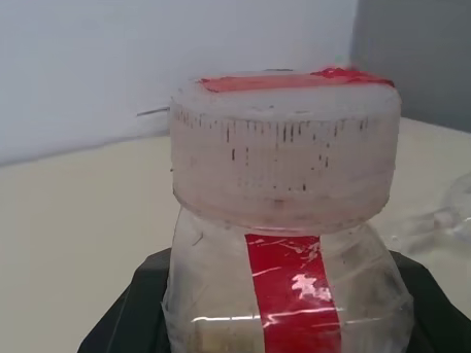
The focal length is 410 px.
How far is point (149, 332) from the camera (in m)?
0.063
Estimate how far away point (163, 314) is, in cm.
6.7
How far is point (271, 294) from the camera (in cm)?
6.1
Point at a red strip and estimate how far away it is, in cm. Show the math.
Location: (294, 298)
Endpoints: (265, 351), (341, 342)
Span in pixels = sqrt((341 - 265)^2 + (351 - 342)^2) = 77 px
True span: about 1.1 cm
Depth = focal length * true span / span in pixels = 410 * 1.1 / 77 = 5.9 cm
